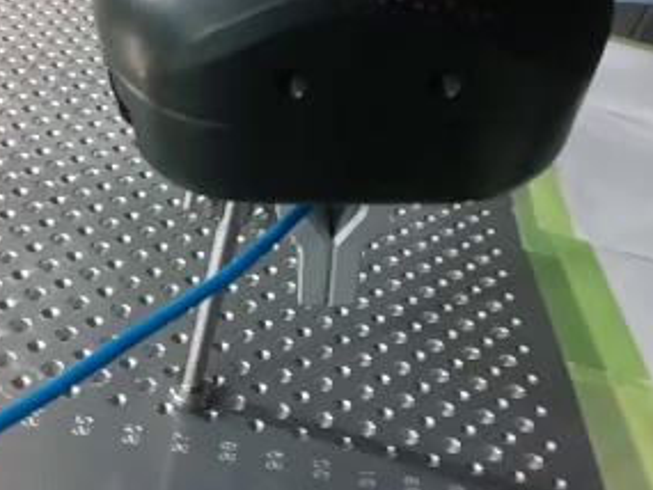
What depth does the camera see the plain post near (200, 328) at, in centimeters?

26.9 centimeters

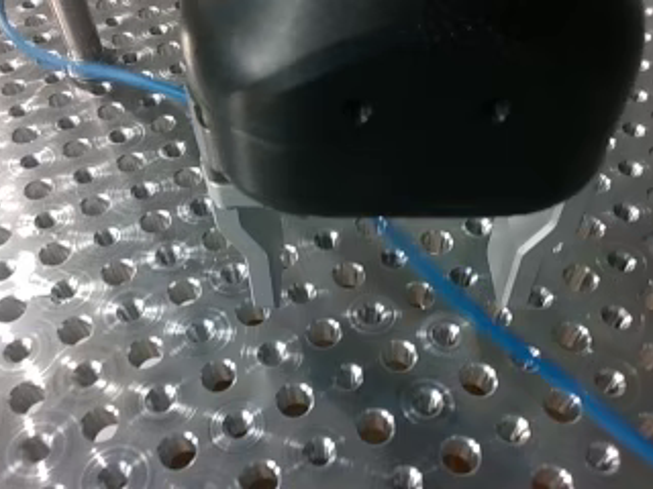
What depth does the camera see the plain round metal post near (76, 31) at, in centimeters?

22.0 centimeters

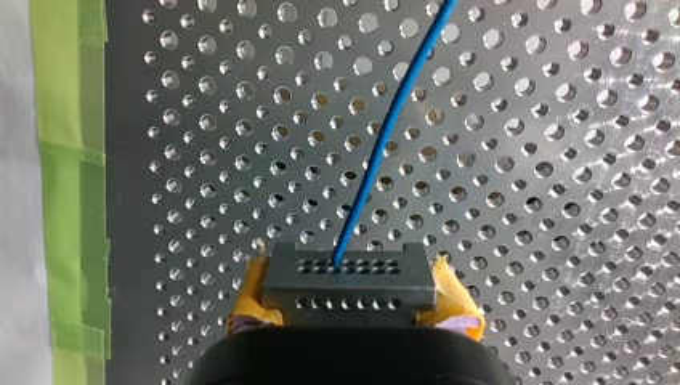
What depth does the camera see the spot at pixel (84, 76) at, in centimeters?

25.9 centimeters

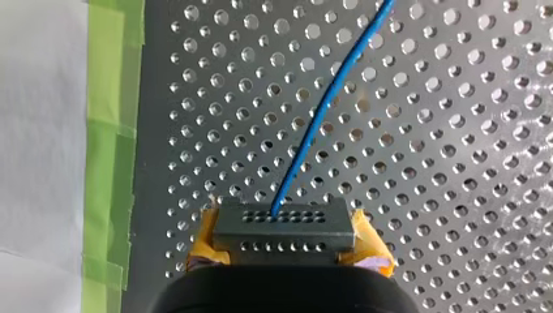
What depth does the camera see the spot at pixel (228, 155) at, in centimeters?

28.8 centimeters

